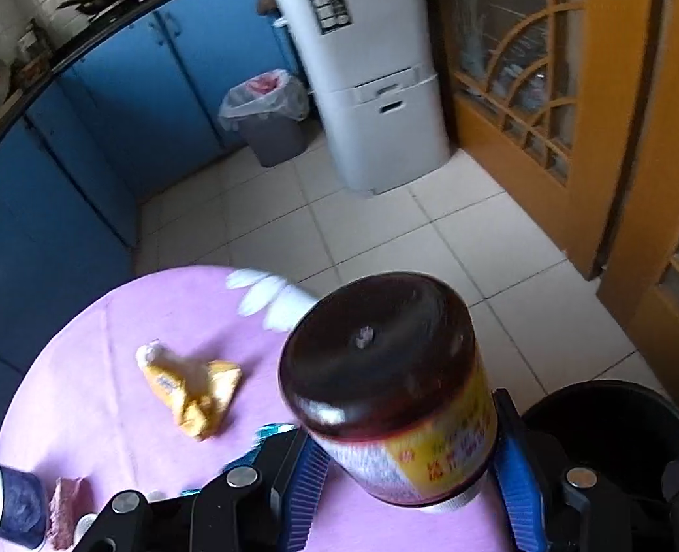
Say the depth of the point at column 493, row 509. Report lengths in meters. The point at column 493, row 509 sits about 0.170m away.
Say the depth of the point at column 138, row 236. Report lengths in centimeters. I'd say 152.1cm.
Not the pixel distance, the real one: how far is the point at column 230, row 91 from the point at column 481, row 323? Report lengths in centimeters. Around 123.5cm, point to point.
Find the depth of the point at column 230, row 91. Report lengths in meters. About 1.397m.
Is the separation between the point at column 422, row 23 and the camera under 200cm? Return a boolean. true
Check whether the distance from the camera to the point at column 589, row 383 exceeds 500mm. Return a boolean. false
